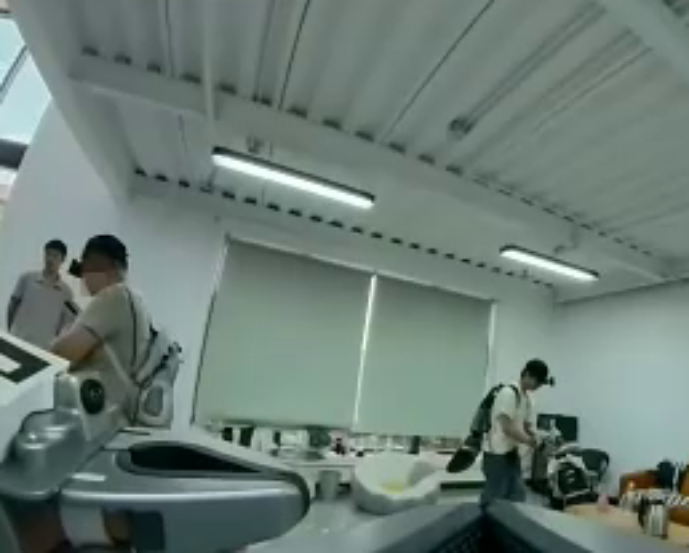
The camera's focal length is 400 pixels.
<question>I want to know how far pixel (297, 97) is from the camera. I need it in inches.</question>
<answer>104</answer>
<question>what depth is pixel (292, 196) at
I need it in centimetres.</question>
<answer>429</answer>
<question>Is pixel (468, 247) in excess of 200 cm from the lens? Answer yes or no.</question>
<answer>yes</answer>
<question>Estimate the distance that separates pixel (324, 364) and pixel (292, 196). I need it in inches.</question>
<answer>75</answer>
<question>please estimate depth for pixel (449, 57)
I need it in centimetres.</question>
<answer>197</answer>
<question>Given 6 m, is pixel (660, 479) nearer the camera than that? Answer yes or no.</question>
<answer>yes</answer>
